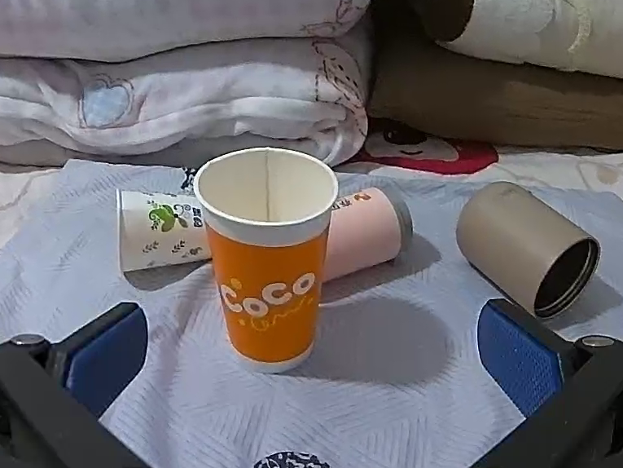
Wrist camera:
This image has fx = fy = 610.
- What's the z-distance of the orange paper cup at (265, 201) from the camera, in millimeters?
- Close to 383 mm.
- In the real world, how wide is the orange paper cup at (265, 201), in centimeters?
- Around 7.0 cm, I'd say.
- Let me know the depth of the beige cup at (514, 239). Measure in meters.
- The beige cup at (514, 239) sits about 0.446 m away.
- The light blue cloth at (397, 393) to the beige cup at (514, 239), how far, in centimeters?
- ~14.9 cm
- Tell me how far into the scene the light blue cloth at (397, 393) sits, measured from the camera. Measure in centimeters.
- Looks like 39.2 cm.
